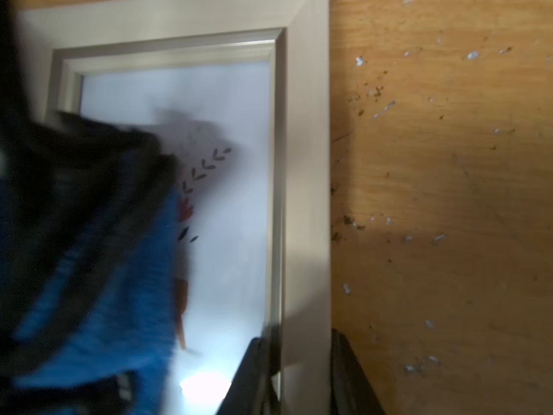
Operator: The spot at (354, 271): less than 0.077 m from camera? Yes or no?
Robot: no
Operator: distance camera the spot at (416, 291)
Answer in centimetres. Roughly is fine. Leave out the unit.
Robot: 10
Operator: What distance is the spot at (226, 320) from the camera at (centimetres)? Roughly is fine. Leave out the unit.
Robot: 10
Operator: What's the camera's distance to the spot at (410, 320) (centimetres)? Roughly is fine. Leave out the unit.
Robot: 10
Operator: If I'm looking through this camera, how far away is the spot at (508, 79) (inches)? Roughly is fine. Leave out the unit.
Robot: 4
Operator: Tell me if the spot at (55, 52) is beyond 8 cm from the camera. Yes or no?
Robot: yes
